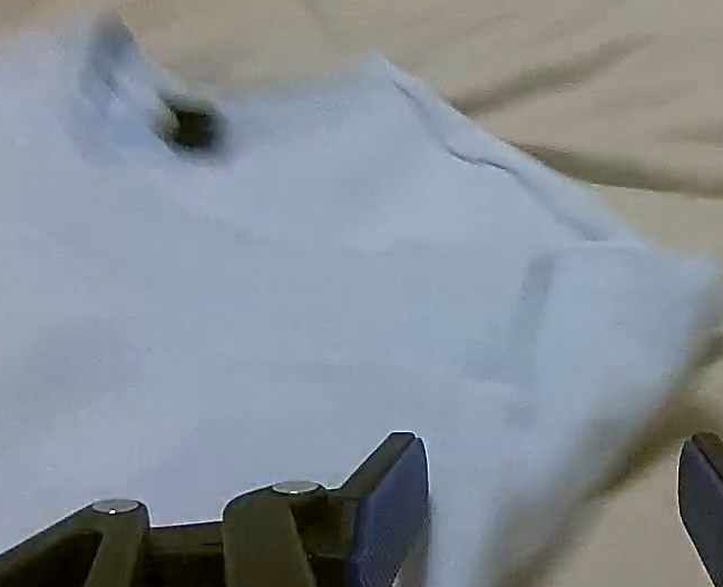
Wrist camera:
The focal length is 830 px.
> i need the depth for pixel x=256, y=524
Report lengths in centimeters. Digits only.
9.3
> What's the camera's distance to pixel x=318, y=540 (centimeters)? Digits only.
10.0
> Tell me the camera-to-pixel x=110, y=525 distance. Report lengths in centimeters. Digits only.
9.3
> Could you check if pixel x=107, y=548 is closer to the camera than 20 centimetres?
yes
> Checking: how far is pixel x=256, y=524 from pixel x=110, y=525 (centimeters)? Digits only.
1.8
